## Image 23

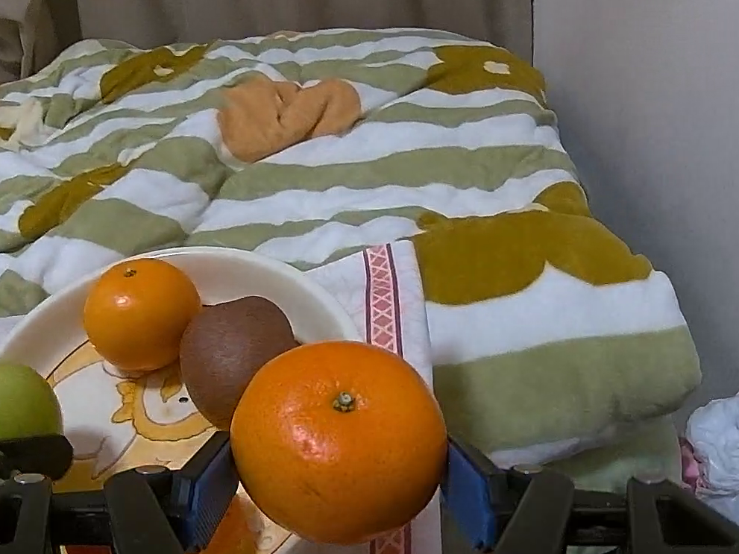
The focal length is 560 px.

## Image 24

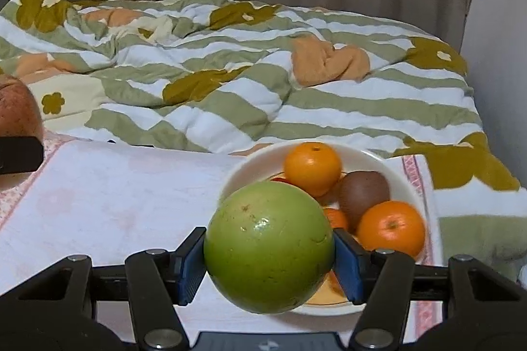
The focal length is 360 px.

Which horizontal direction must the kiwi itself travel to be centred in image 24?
left

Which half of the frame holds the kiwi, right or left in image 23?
left

